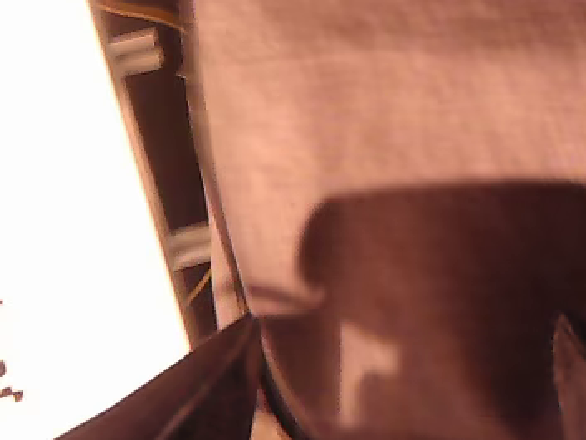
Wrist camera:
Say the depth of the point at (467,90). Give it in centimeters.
approximately 13.6 cm
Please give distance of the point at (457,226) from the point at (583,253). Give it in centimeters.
approximately 2.4 cm
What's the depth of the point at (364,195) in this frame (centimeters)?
approximately 14.3 cm
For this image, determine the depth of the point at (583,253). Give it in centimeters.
approximately 13.5 cm
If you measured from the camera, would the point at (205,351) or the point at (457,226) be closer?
the point at (205,351)
